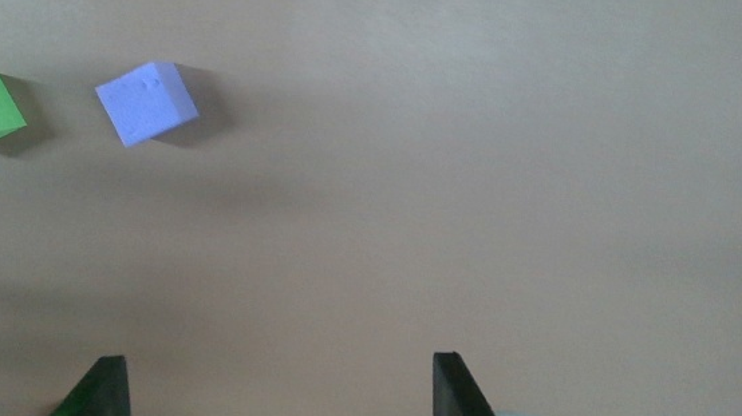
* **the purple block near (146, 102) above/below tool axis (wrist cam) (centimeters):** 8.7 up
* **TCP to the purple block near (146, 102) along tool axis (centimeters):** 31.4
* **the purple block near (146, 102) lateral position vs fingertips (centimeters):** 13.9 left
